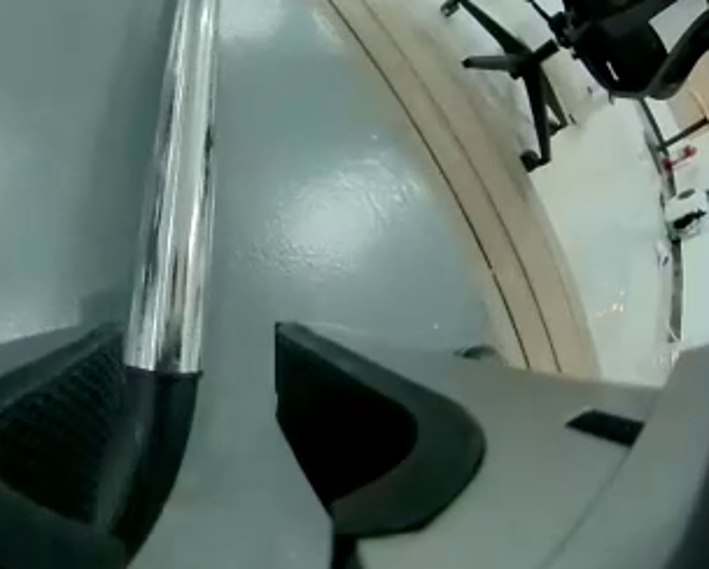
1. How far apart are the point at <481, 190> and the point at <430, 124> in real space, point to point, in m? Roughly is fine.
Straight line: 0.14 meters.
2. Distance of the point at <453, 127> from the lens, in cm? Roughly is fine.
About 58 centimeters from the camera.
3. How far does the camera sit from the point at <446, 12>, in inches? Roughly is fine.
Looks like 44 inches.
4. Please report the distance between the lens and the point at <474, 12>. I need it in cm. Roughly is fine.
I'd say 104 centimeters.
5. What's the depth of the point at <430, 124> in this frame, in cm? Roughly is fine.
54 centimeters or so.
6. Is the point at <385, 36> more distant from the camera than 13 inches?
Yes
